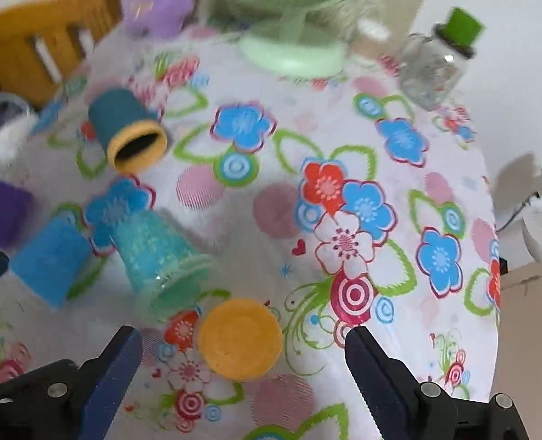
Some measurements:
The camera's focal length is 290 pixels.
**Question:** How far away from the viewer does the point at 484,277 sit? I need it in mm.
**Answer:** 302 mm

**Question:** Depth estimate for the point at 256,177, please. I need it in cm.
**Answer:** 30.9 cm

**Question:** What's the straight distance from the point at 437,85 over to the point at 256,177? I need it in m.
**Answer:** 0.325 m

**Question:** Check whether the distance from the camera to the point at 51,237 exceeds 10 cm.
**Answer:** yes

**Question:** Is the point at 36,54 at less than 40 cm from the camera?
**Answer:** no

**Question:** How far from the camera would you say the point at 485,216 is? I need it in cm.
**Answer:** 34.2 cm

